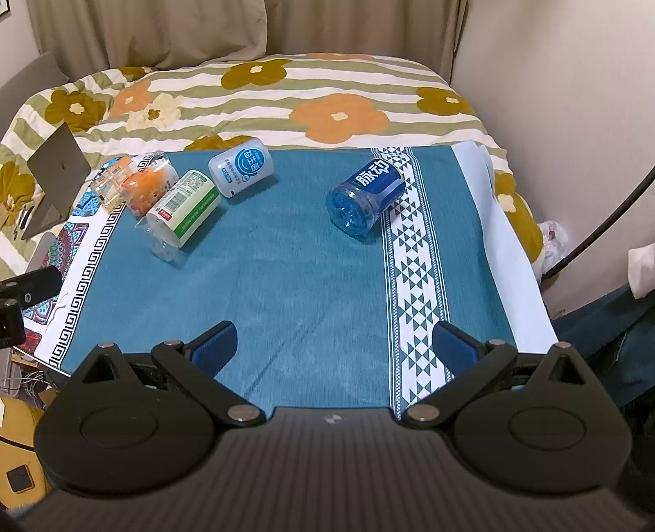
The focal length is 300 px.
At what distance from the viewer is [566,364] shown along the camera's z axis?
68 mm

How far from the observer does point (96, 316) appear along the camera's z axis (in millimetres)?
296

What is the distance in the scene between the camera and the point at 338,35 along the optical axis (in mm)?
1168

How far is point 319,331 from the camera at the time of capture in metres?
0.30

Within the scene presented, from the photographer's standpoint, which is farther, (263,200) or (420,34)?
(420,34)

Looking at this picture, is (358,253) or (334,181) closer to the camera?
(358,253)

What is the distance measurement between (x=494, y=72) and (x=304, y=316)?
113.6cm

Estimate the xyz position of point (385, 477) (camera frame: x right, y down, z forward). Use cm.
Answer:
(0.9, 3.7, 4.0)

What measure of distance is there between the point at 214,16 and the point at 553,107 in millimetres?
1364

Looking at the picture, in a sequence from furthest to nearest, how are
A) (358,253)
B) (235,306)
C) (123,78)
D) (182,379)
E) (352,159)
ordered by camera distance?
(123,78) > (352,159) > (358,253) > (235,306) > (182,379)

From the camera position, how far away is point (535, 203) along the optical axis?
79.8 cm

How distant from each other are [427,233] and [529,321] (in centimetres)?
17.2

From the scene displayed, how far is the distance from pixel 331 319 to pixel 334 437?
0.26 m

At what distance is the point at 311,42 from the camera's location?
119.1 cm

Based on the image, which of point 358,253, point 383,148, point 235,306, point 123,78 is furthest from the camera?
point 123,78

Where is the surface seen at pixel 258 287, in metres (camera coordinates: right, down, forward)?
(-0.082, 0.036, 0.331)

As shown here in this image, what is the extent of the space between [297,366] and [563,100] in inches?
35.56

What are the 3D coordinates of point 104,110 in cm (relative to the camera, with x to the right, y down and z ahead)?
(-100.6, -63.6, 95.4)

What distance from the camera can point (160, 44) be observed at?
110.9 cm

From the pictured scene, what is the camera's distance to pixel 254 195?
0.41 m

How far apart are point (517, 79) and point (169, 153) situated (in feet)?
3.40

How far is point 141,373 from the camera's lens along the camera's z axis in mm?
77

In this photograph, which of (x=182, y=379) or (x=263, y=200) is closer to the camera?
(x=182, y=379)
